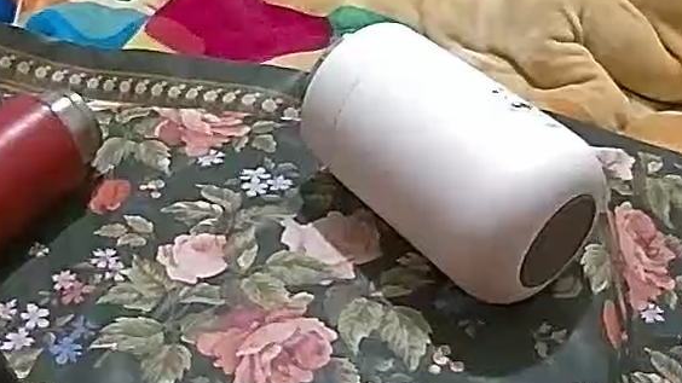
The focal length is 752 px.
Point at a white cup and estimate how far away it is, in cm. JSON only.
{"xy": [456, 163], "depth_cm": 29.8}
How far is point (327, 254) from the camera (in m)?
0.363
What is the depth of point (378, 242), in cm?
36.7
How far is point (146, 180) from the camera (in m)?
0.407
